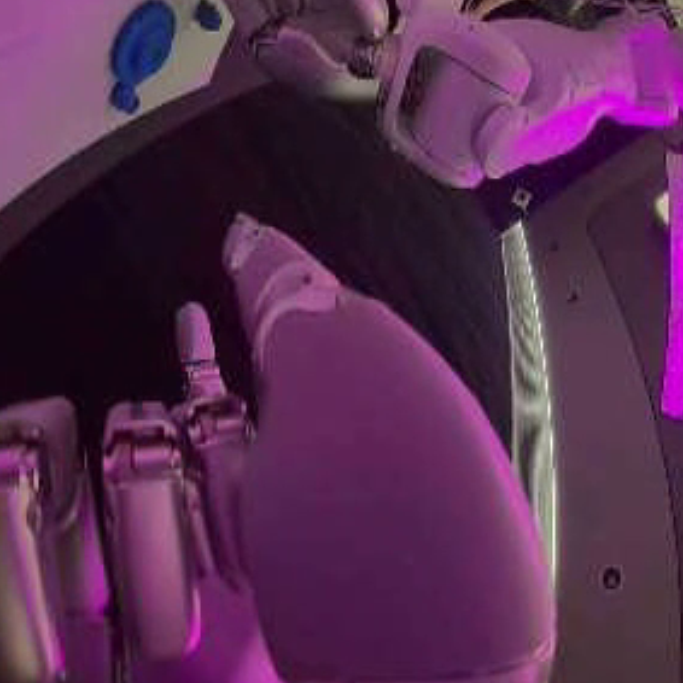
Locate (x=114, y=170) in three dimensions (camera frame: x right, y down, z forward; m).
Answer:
(-0.250, -0.164, 0.293)

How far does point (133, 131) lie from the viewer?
11.25 inches

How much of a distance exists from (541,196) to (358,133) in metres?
1.867

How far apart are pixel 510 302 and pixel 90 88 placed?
237.3 centimetres

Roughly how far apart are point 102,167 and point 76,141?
0.094m

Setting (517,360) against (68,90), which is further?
(517,360)

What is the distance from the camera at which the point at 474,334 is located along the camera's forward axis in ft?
5.212

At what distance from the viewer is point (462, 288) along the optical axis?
164.5cm

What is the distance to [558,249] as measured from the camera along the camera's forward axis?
6.741ft

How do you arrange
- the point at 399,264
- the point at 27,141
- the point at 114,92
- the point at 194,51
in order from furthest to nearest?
the point at 399,264 → the point at 194,51 → the point at 114,92 → the point at 27,141

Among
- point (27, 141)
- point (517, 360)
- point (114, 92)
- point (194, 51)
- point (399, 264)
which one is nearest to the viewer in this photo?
point (27, 141)

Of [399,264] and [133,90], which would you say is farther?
[399,264]

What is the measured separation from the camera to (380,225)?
1.283 metres

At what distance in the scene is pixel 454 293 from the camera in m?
1.566

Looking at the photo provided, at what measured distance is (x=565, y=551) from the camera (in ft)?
3.608

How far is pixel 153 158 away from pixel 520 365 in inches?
77.09

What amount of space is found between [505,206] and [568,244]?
0.658 metres

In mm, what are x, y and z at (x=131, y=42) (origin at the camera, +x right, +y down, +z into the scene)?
(-142, -180, 167)

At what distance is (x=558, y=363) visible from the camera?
162.8 centimetres

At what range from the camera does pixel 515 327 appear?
197.3 cm

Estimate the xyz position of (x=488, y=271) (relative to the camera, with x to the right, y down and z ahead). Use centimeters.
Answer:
(97.2, -37.3, 204.0)

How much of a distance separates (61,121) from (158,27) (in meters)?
0.092

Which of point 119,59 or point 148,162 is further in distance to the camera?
point 148,162
